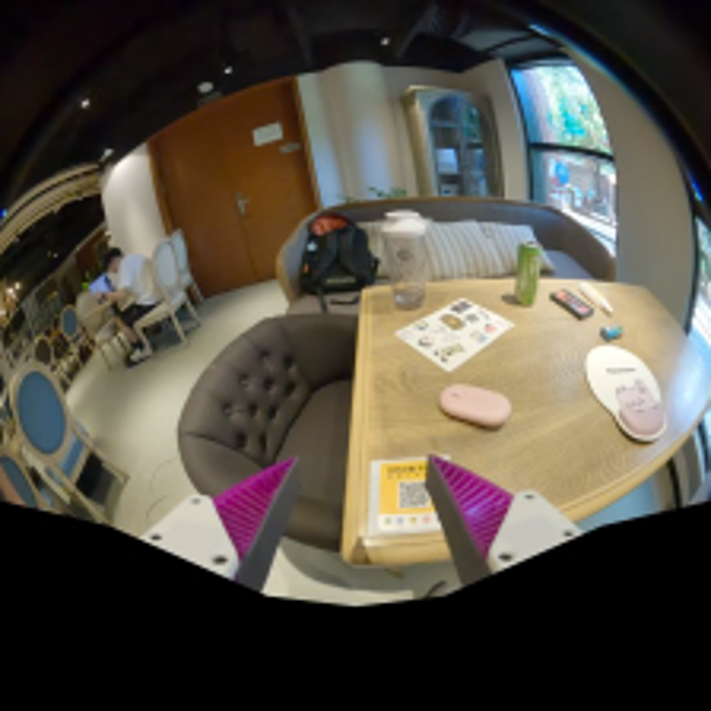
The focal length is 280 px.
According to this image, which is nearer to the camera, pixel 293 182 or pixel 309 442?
pixel 309 442

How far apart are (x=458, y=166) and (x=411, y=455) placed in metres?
2.70

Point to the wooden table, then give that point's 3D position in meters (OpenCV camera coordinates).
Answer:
(525, 445), at (0.225, 0.121, 0.305)

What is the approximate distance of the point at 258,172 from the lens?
7.747 ft

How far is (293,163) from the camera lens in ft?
7.75

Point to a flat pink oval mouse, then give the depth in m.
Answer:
[474,404], 0.357 m

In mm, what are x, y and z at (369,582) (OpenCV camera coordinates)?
(45, 756, 681)

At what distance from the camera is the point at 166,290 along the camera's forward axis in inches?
76.36

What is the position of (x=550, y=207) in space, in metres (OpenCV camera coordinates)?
(1.230, -0.928, 1.226)

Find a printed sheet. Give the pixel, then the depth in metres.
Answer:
(455,328), 0.529 metres

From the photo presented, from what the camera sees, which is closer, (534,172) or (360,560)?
(360,560)

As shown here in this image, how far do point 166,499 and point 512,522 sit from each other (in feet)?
4.93

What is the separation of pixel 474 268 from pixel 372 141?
2.04 meters

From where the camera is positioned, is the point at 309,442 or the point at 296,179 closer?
the point at 309,442

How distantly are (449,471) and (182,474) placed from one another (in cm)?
146.0

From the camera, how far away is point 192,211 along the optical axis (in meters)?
2.45

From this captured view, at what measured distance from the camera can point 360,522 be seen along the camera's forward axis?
0.28 m

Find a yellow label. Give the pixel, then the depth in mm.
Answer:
(401, 493), 294 mm

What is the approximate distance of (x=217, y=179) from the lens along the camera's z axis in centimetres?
230.9

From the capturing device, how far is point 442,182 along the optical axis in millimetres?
2141

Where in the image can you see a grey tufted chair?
(271, 382)

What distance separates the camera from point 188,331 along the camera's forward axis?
236.4 cm

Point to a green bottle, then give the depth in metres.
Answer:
[528,271], 0.510 metres
